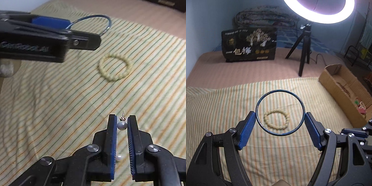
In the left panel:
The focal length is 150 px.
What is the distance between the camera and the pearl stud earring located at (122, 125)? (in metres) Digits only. 0.12
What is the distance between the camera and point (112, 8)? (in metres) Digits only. 0.37
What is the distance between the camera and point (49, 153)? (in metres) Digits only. 0.20
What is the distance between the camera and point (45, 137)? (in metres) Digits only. 0.21
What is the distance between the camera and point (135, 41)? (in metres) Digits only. 0.27
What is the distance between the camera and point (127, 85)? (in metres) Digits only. 0.23
